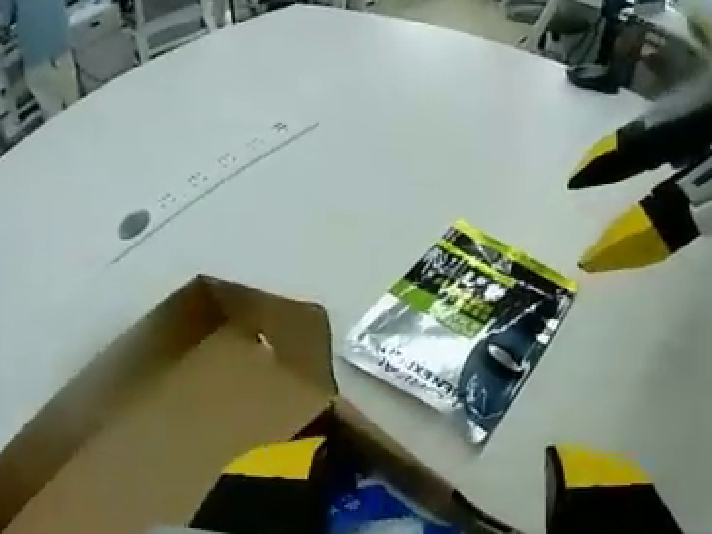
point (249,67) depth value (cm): 65.5
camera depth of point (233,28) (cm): 86.3
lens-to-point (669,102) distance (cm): 17.9
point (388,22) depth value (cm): 78.5
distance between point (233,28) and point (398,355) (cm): 93.2
